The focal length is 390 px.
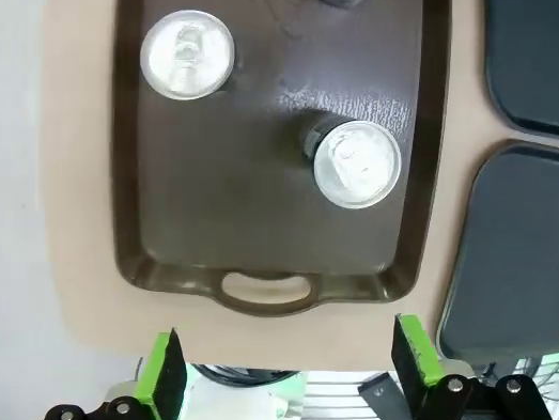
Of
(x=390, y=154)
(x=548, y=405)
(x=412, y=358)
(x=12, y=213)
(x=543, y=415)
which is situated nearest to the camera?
(x=543, y=415)

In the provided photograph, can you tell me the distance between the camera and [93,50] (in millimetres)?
306

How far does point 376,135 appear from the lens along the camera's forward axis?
22.0cm

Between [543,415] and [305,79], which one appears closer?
[543,415]

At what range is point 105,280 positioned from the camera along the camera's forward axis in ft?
1.237

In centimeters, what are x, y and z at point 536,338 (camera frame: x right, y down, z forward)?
(34.5, 16.9, 41.9)

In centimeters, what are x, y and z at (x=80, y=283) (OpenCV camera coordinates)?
(-21.6, 8.0, 37.9)

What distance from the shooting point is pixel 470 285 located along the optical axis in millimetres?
388

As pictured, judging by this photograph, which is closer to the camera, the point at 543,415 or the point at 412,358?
the point at 543,415

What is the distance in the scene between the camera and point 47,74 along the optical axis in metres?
0.311

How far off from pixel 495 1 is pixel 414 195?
0.703 ft

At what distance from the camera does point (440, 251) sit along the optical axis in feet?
1.233

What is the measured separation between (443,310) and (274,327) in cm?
18.6

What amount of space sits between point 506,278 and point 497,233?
0.061 metres

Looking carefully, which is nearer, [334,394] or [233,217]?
[233,217]

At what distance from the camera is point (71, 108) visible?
322 millimetres

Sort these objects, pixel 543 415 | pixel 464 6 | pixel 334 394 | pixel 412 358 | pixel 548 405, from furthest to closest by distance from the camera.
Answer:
1. pixel 548 405
2. pixel 334 394
3. pixel 464 6
4. pixel 412 358
5. pixel 543 415

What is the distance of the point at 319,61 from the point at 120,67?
0.171 metres

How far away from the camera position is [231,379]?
1.806 ft

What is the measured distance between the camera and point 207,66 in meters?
0.207

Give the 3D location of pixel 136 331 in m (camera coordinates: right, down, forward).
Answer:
(-0.160, 0.136, 0.399)

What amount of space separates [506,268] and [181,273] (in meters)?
0.353

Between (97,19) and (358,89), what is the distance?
246 millimetres
